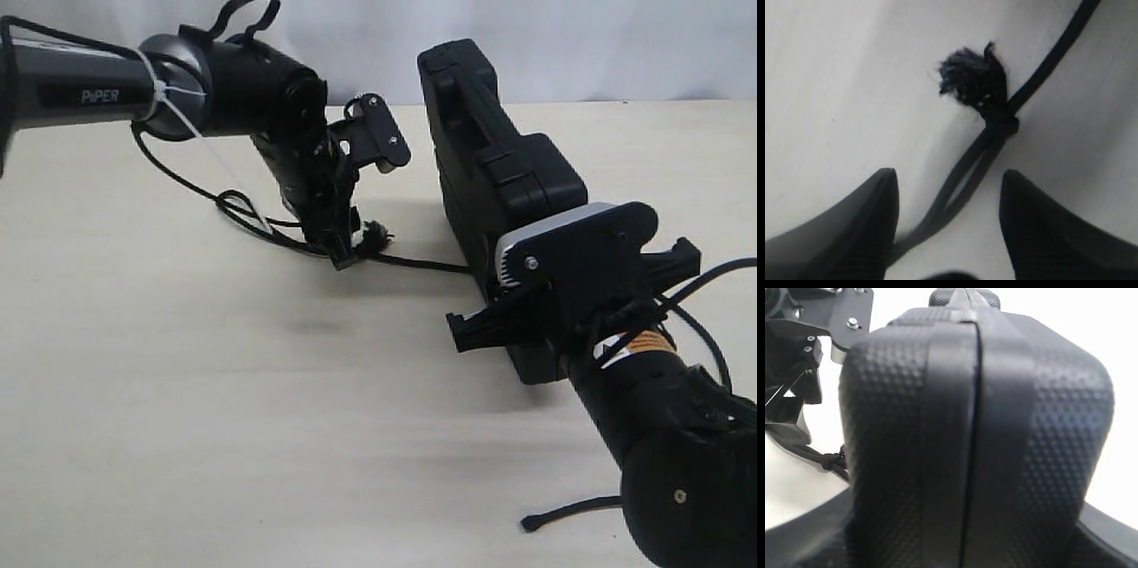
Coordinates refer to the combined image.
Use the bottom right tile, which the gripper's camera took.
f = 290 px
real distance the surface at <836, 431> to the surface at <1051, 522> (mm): 371
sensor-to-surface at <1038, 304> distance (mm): 486
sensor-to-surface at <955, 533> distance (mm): 64
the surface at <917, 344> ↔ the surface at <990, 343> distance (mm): 15
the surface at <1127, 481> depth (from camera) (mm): 490
